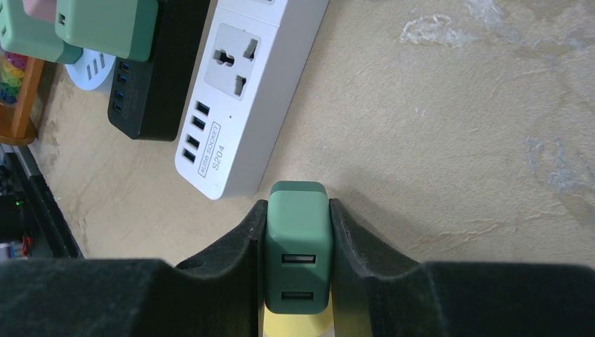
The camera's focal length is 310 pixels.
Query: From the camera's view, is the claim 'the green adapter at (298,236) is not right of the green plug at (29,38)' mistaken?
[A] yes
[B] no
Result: A
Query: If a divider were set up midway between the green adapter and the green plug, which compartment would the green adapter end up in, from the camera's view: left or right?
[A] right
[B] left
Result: A
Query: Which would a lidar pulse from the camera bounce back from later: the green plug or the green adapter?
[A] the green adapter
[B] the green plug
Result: B
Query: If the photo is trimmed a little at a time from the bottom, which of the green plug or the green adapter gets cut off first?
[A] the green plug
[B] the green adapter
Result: B
